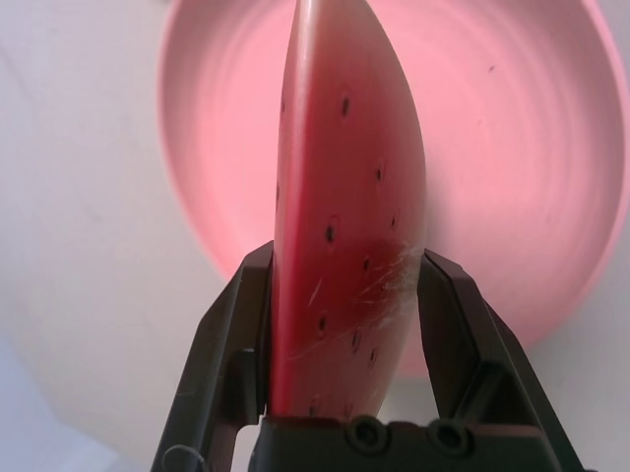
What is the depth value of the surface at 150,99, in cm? The surface at 150,99 sits 21.1 centimetres from the camera.
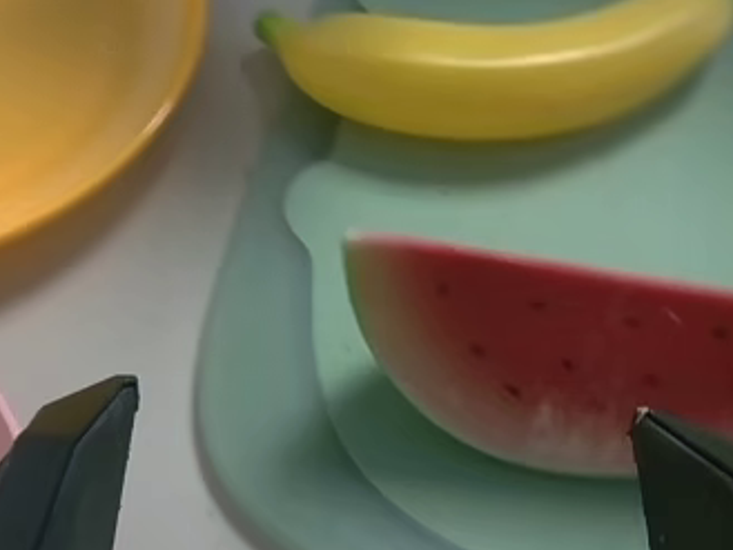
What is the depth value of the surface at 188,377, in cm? The surface at 188,377 sits 25.4 centimetres from the camera.
